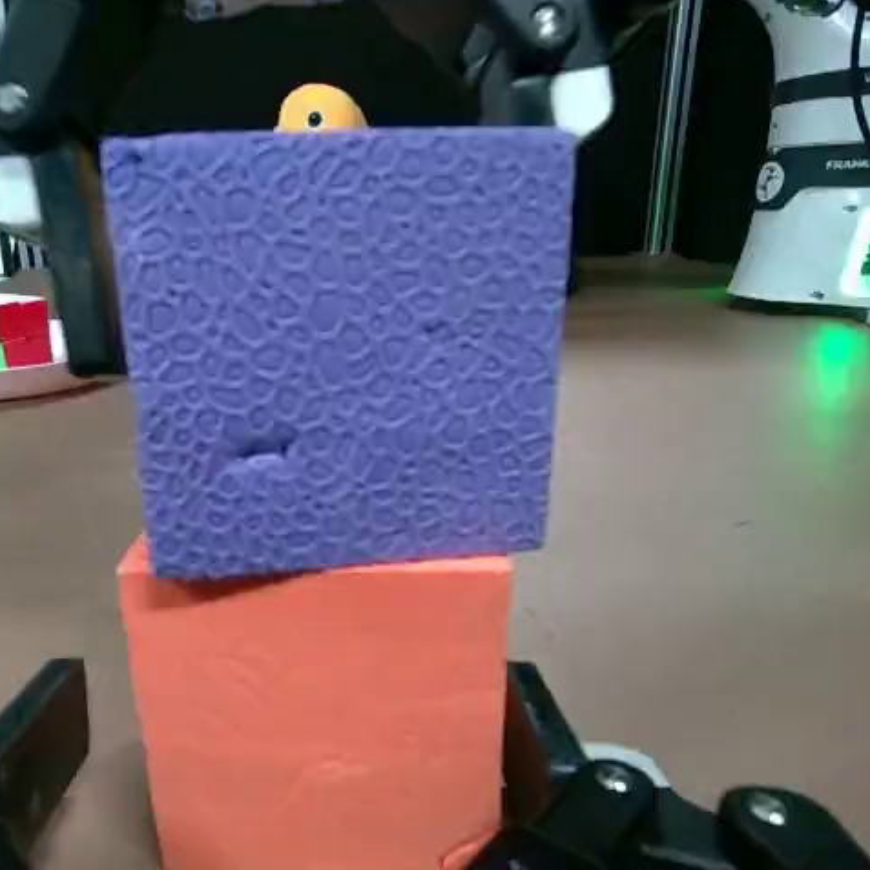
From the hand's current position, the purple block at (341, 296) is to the right.
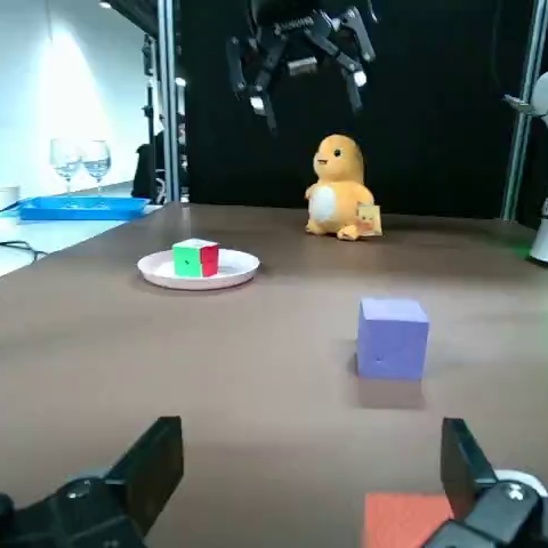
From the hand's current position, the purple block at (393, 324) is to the right.
